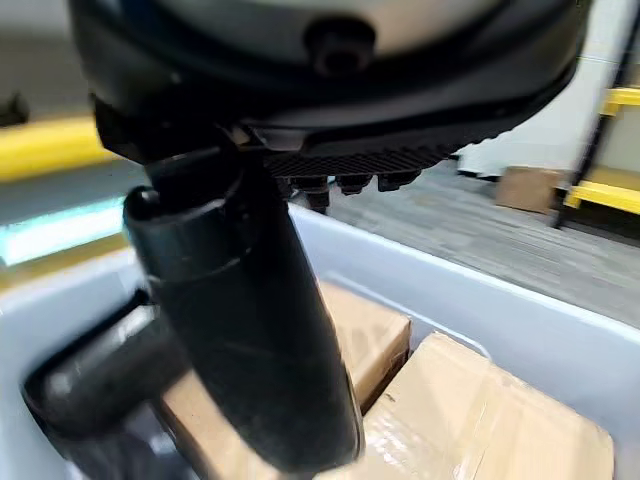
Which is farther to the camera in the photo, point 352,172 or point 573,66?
point 352,172

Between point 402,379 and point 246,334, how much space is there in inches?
11.18

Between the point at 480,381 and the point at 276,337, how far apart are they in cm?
31.3

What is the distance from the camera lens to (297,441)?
86 millimetres

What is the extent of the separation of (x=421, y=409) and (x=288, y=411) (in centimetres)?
24.9

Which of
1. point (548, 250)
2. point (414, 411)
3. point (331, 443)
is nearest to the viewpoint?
point (331, 443)

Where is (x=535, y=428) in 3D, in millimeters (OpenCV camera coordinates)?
(192, 160, 268)

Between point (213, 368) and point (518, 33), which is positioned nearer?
point (518, 33)

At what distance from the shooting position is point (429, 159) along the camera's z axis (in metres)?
0.07

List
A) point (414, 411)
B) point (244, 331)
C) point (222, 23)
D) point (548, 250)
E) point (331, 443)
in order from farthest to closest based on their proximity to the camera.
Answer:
1. point (548, 250)
2. point (414, 411)
3. point (331, 443)
4. point (244, 331)
5. point (222, 23)

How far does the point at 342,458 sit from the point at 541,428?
10.67 inches

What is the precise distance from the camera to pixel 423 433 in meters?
0.26

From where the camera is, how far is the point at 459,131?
59mm

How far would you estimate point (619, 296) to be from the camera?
95.0 cm

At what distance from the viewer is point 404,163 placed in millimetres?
72

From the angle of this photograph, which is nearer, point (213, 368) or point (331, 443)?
point (213, 368)

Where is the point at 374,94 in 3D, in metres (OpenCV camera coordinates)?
(0.009, -0.026, 0.050)

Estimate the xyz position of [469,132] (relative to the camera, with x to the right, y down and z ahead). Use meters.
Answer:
(0.030, -0.023, 0.060)

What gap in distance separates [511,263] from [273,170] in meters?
1.25

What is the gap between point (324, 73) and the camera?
0.157 ft

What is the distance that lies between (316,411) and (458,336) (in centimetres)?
31.2

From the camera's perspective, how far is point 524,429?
268 millimetres

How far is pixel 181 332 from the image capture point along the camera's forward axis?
6.7 cm
